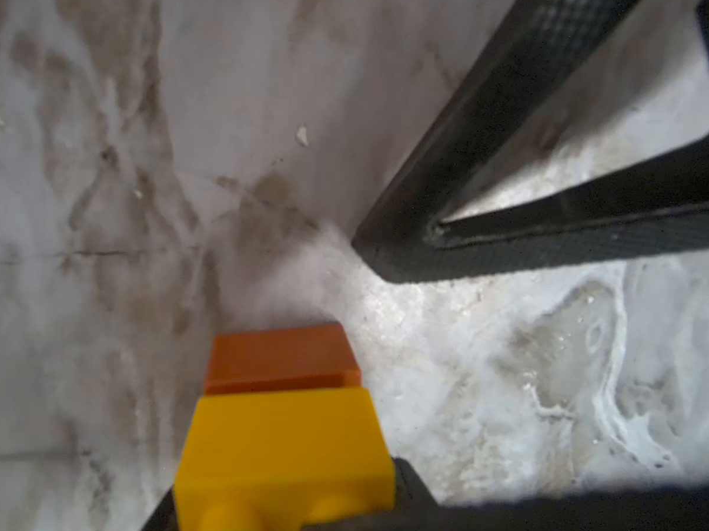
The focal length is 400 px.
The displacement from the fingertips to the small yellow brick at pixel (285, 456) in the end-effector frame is 0.1 in left, 1.4 in up and 0.8 in back.
